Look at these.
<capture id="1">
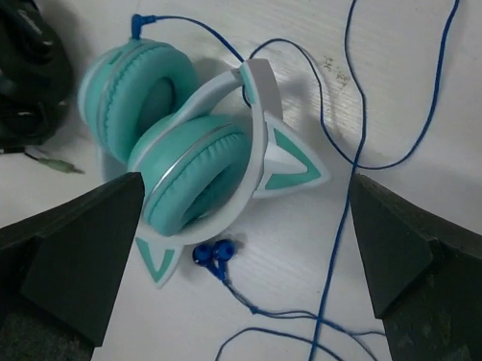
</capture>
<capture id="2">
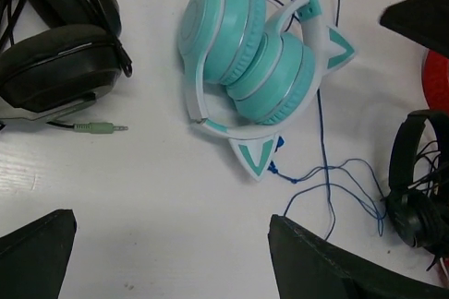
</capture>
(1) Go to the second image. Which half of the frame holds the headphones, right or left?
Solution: Right
